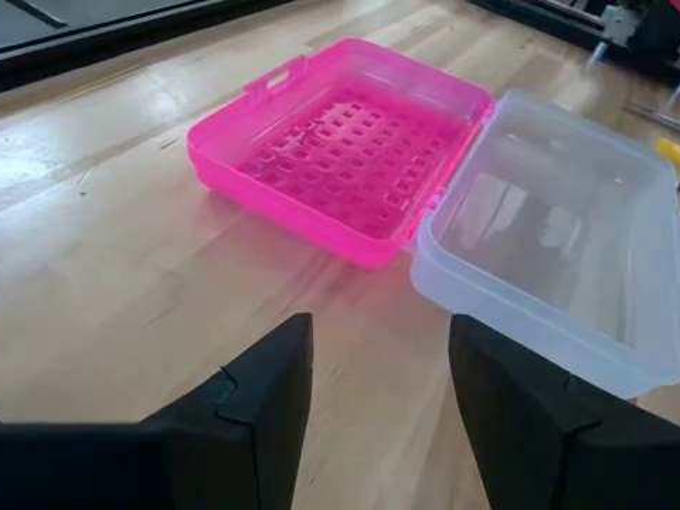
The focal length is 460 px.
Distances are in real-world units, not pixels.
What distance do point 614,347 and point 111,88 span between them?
1.129ft

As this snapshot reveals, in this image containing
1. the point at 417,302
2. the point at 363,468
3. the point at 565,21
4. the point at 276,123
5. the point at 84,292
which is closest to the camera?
the point at 363,468

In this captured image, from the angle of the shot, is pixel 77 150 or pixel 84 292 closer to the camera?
pixel 84 292

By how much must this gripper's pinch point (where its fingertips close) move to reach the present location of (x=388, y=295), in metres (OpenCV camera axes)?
(0.014, 0.001, 0.128)

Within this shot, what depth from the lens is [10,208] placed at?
0.23 metres

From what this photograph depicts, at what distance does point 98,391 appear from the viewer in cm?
17.8

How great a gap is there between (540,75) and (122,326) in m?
0.48

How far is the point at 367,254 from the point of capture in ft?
0.75

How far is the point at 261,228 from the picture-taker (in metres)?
0.25

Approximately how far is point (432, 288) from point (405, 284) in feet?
0.08

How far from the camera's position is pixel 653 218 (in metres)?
0.29

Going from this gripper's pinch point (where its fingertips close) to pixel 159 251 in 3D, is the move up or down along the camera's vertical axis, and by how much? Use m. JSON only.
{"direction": "up", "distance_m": 0.022}

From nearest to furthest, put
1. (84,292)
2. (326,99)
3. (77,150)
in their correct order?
(84,292) → (77,150) → (326,99)

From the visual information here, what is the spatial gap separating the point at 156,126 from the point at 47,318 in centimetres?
15.3

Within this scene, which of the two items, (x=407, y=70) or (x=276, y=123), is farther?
(x=407, y=70)

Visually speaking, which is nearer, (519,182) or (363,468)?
(363,468)

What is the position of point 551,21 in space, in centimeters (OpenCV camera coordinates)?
(27.3, -30.0, 58.4)

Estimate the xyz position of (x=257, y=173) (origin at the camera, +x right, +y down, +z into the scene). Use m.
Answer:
(-0.050, -0.050, 0.281)

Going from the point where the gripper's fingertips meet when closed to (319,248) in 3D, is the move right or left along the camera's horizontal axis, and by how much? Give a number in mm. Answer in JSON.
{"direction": "left", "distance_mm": 23}

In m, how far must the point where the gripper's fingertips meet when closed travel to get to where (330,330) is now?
0.11

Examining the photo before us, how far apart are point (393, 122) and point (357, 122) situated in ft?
0.10

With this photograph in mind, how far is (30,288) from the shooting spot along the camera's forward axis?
0.20 meters

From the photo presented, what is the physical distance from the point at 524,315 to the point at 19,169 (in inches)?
10.76

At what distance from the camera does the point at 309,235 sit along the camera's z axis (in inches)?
9.43

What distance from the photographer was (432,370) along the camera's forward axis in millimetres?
211

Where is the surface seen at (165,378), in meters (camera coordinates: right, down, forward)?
(-0.071, 0.050, 0.186)

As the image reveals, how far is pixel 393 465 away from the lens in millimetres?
178
